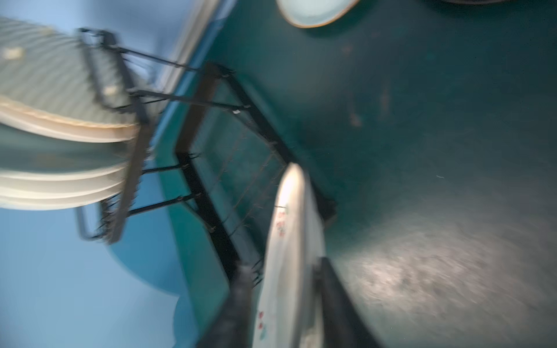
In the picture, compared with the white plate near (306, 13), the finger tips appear lower.
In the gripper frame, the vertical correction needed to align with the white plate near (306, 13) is 5.7 inches up.
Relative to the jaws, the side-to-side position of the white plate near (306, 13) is 2.0 inches right.
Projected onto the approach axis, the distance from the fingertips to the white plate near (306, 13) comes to 13.3 inches.
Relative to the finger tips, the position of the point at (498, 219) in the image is higher.
